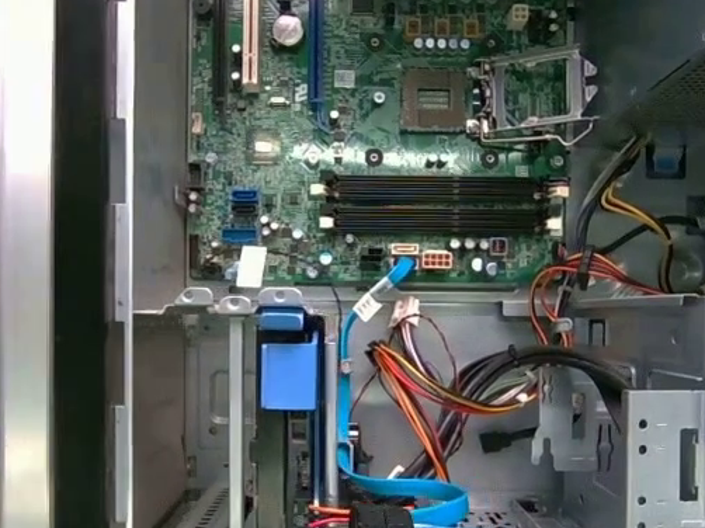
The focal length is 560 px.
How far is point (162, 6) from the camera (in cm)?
31.4
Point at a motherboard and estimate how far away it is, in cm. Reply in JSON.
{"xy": [379, 114], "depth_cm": 36.3}
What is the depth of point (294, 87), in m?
0.362
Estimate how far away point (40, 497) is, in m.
0.383
